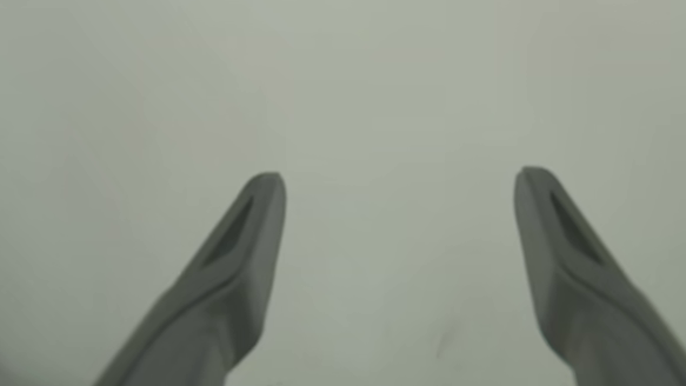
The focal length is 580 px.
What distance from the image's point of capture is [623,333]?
0.239ft

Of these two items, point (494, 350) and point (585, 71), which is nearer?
point (585, 71)

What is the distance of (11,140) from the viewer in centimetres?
51.8

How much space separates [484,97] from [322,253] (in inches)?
7.43

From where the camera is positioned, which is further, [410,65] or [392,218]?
[392,218]

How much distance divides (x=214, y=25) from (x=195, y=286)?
33.8 centimetres

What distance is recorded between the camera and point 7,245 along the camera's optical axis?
23.60 inches

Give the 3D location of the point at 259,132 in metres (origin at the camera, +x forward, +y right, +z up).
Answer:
(0.427, -0.060, 0.045)

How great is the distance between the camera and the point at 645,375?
0.067 meters

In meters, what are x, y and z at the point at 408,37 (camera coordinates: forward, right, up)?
(0.350, 0.041, 0.095)

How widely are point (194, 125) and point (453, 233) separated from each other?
0.686 feet

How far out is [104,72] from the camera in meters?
0.445

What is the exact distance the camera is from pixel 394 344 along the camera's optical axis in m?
0.500

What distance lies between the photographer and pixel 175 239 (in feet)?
1.696

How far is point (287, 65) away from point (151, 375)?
0.336 meters

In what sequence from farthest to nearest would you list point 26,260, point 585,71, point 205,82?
point 26,260 → point 205,82 → point 585,71

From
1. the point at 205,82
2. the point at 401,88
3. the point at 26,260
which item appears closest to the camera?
the point at 401,88

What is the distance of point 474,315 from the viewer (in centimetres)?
45.4

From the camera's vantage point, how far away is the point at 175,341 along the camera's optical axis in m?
0.076

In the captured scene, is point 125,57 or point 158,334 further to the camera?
point 125,57

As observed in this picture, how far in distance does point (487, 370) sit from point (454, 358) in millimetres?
28

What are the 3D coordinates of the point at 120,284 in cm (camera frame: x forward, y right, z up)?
(57.6, -21.3, -8.8)

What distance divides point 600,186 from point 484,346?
174mm
